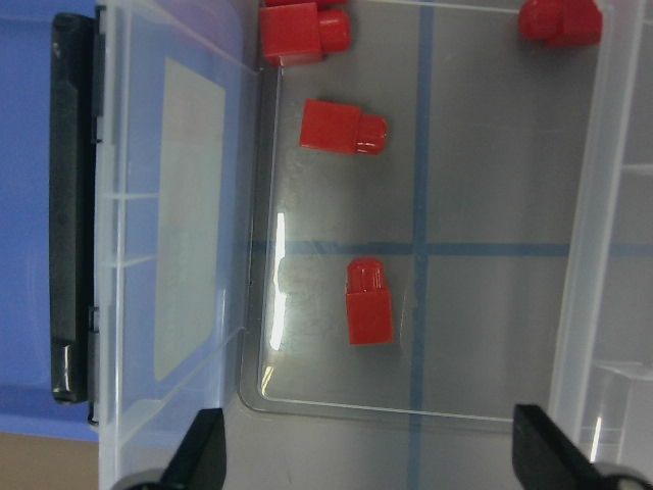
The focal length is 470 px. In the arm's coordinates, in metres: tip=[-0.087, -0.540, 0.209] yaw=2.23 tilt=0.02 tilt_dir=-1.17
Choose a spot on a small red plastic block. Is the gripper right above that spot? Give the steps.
Small red plastic block: pixel (368, 293)
Going straight down, the gripper lands at: (353, 303)
Error right in the image ≈ 0.011 m
Error up in the image ≈ 0.007 m
Image right, in the arm's axes = (cos(yaw), sin(yaw)) = (cos(2.23), sin(2.23)) = (-0.612, 0.790)
Image up, in the arm's axes = (-sin(yaw), cos(yaw)) = (-0.790, -0.612)
Move = error right · image right + error up · image up = 0.011 · (-0.612, 0.790) + 0.007 · (-0.790, -0.612) = (-0.012, 0.004) m
Goal = tip + move = (-0.087, -0.540) + (-0.012, 0.004) = (-0.099, -0.536) m
Length of the move = √((-0.012)² + 0.004²) = 0.013 m
Lined up (within 0.02 m)? 0.013 < 0.02, so yes
